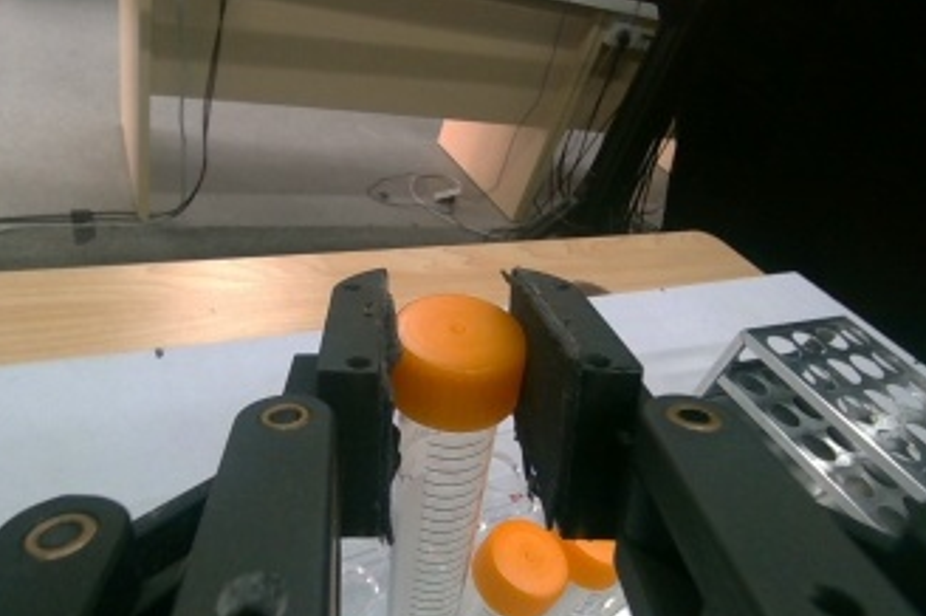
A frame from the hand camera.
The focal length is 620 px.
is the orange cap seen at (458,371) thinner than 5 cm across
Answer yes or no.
Yes.
